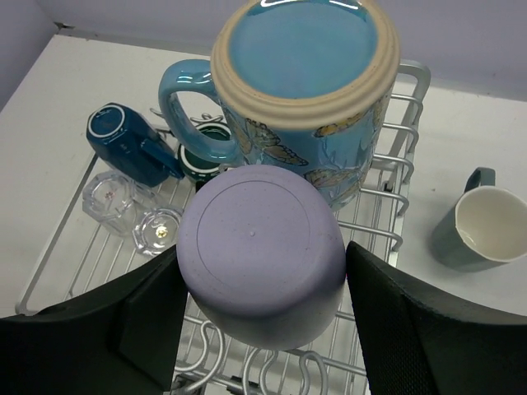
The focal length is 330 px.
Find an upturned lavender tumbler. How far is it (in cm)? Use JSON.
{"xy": [259, 246], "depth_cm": 11.5}
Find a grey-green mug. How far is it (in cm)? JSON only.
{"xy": [478, 225], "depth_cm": 39.1}
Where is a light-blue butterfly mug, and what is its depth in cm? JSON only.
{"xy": [304, 66], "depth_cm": 13.0}
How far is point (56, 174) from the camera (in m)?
0.56
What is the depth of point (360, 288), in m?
0.12
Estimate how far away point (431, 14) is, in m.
0.47
